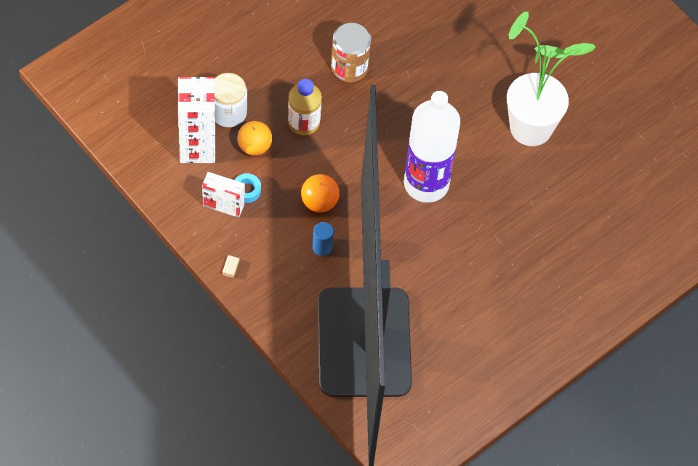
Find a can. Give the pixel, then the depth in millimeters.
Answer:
(350, 52), 4334 millimeters

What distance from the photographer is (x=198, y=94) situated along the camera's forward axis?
4180mm

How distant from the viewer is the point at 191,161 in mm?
4322

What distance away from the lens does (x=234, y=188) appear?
4.21 meters

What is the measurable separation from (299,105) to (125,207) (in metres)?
0.83

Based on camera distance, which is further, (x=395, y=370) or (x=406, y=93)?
(x=406, y=93)

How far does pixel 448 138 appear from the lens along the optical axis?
4.11 m

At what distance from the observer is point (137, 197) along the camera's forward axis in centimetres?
428.8

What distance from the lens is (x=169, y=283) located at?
4905 millimetres

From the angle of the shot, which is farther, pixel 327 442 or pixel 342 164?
pixel 327 442

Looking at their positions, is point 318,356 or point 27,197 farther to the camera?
point 27,197

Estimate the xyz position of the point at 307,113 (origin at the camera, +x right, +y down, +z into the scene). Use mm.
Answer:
(-78, -227, 4300)

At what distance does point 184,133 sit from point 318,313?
0.42 metres

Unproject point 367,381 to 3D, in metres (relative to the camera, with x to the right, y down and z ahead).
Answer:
(0.033, 0.263, 3.984)

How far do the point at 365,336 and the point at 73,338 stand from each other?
3.272ft

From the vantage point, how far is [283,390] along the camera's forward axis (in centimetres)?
479.8

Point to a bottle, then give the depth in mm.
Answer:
[304,108], 4286 mm

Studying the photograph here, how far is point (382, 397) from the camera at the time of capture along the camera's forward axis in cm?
368.5

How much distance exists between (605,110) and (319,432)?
3.058 feet
